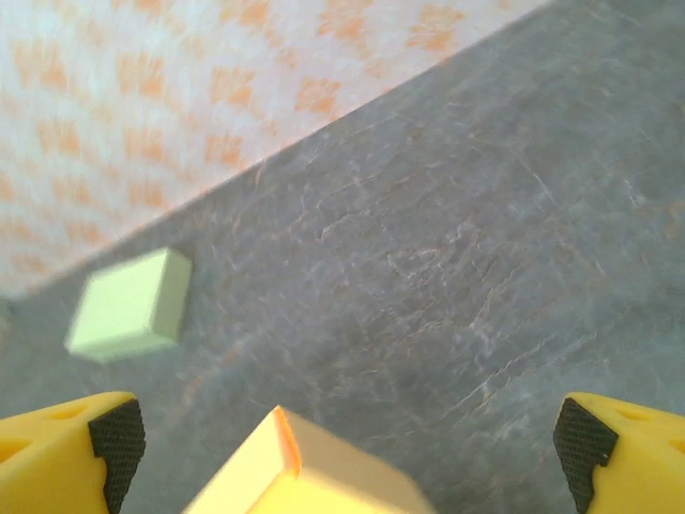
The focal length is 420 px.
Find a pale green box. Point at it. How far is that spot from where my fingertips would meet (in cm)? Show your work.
Where the fingertips would meet: at (348, 410), depth ≈ 9.3 cm
Pale green box: at (130, 313), depth ≈ 46.6 cm
Ahead = object depth - fingertip depth = 46.6 - 9.3 = 37.3 cm
Right of the fingertips ≈ -24.3 cm
Down from the fingertips ≈ 3.2 cm
Total distance = √(ahead² + right² + down²) = √(37.3² + (-24.3)² + 3.2²) = 44.6 cm
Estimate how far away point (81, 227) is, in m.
0.625
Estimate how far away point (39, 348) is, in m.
0.619
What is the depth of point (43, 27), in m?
0.390
